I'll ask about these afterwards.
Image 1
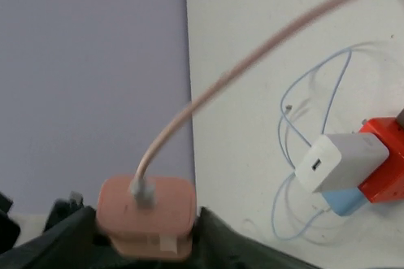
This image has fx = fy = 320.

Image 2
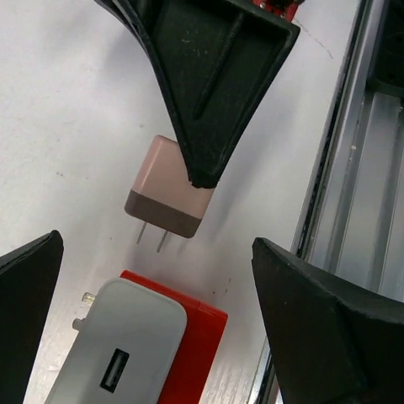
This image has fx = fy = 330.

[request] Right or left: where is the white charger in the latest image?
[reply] left
